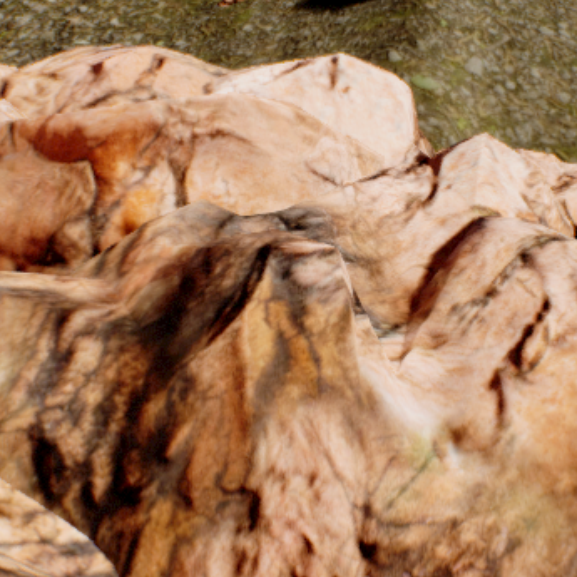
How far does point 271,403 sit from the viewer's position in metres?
6.27

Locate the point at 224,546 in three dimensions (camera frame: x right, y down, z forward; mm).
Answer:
(-587, 2595, 6081)

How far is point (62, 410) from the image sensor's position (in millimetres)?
7057

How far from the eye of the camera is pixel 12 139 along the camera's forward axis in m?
10.1

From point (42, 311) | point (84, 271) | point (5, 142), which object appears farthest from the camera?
point (5, 142)

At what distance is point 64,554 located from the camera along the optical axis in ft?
20.8

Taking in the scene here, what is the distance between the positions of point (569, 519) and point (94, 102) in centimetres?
1244

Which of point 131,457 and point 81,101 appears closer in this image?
point 131,457

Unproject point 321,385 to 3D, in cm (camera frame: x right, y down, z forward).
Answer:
(42, 107, 631)

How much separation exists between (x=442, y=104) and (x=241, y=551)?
25.2 meters

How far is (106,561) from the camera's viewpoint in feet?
21.4

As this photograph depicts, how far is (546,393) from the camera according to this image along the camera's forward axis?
6.61 meters

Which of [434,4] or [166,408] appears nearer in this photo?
[166,408]

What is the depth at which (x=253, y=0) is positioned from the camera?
39657 mm

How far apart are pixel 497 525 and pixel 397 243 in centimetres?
526

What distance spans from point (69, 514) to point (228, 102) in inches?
256

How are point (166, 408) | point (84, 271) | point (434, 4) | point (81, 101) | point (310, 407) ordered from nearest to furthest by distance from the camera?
1. point (310, 407)
2. point (166, 408)
3. point (84, 271)
4. point (81, 101)
5. point (434, 4)

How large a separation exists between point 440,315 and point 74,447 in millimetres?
4910

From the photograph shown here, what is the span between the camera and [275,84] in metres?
13.3

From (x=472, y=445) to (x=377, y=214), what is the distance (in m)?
5.32

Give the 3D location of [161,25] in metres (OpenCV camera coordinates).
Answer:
(-9.62, -20.29, 40.74)

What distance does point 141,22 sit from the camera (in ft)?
136

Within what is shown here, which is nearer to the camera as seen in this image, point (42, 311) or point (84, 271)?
point (42, 311)
